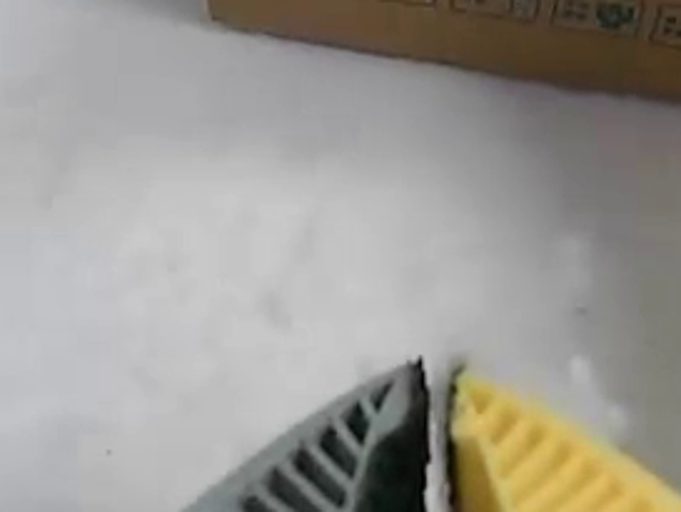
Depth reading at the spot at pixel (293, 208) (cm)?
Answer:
26.4
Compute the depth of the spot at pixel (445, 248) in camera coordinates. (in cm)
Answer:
25.7
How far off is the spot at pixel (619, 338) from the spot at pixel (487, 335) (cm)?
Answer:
3.0
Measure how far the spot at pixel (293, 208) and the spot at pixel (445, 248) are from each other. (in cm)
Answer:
3.6
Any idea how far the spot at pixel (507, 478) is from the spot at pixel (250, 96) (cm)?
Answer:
18.4
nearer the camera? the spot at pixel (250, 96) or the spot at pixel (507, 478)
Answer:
spot at pixel (507, 478)
